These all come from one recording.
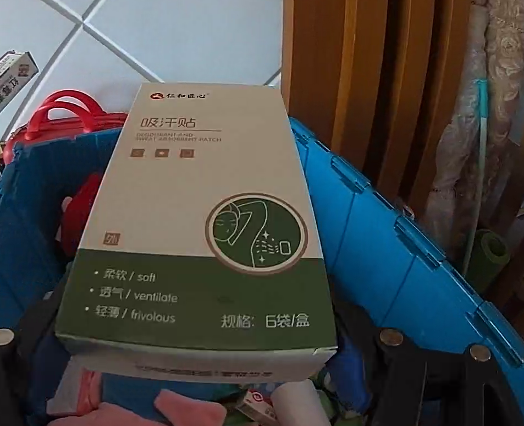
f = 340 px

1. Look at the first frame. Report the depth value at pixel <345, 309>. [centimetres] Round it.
It's 10 centimeters away.
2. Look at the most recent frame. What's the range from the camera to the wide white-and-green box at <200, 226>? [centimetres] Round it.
The depth is 11 centimeters.
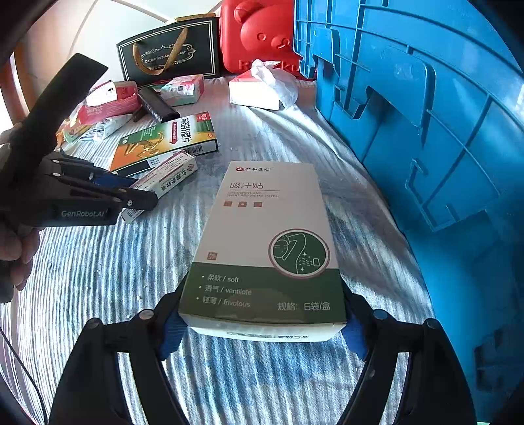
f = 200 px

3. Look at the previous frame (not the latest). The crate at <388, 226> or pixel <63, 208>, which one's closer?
The closer one is the crate at <388, 226>.
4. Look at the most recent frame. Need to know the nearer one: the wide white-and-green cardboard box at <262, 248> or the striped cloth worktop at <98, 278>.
Pretty sure it's the wide white-and-green cardboard box.
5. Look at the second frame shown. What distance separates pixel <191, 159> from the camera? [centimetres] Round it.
Its depth is about 20 centimeters.
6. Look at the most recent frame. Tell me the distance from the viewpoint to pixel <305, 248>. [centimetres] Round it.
Roughly 10 centimeters.
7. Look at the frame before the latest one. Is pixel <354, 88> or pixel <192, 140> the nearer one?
Pixel <192, 140> is the nearer one.
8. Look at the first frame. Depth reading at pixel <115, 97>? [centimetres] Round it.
69 centimeters.
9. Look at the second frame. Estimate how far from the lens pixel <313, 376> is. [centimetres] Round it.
11 centimeters from the camera.
